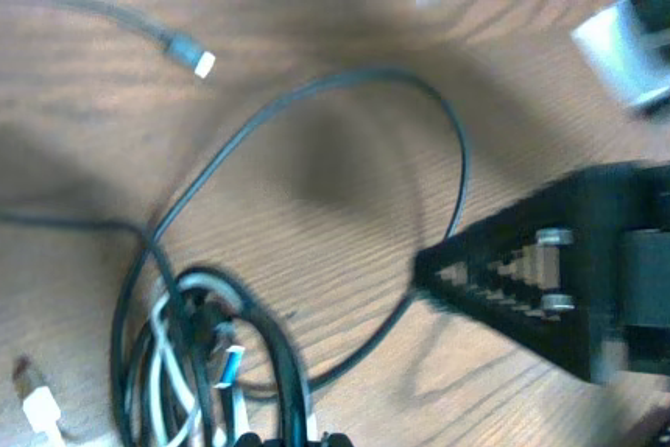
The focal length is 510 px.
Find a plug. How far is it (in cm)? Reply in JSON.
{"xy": [186, 49], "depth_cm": 30.4}
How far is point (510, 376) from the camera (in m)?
0.386
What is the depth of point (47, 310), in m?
0.243
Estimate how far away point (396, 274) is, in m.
0.351
